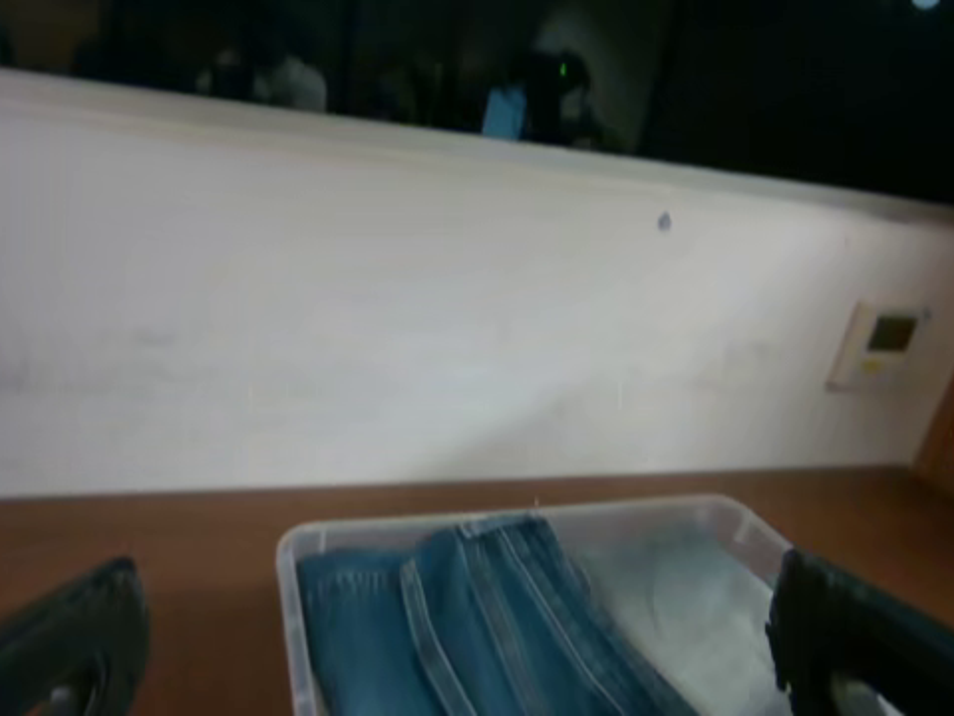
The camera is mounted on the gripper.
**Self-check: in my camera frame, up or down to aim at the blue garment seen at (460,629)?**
down

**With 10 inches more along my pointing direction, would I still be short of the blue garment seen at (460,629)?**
no

